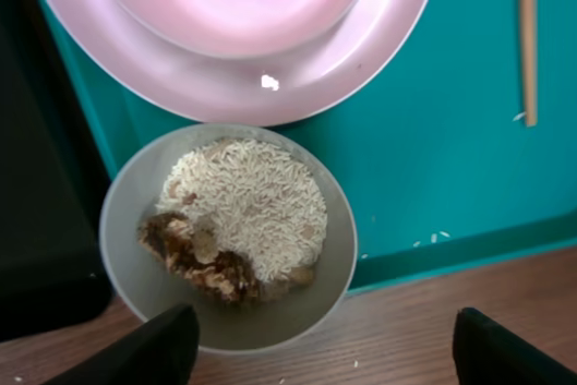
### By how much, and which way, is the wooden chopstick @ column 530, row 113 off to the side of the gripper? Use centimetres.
11.9 to the right

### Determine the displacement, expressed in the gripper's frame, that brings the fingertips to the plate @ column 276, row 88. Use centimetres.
2.5 to the left, 4.2 up, 11.6 forward

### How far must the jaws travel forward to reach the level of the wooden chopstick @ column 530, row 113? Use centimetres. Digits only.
13.5

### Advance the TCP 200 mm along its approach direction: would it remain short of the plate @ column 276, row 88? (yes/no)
no

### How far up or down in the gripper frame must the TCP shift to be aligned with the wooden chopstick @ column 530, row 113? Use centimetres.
2.6 up

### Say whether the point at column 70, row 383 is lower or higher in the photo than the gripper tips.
lower

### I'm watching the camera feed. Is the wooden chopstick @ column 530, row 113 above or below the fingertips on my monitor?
above

